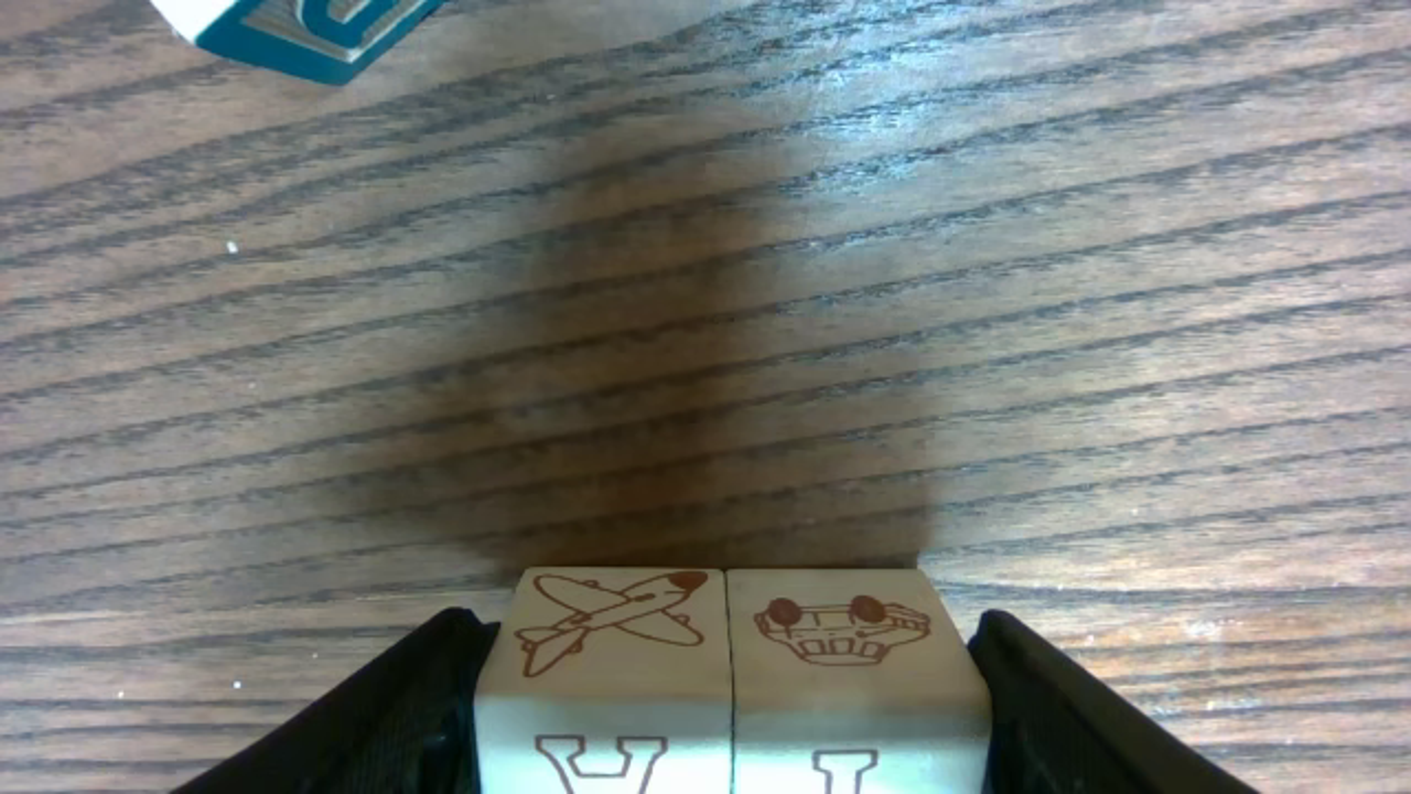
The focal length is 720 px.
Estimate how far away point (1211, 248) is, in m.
0.098
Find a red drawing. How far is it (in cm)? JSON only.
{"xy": [834, 636], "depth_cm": 9.1}
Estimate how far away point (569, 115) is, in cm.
9.2
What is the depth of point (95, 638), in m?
0.114
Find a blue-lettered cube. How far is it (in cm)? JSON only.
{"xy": [316, 40], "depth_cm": 7.6}
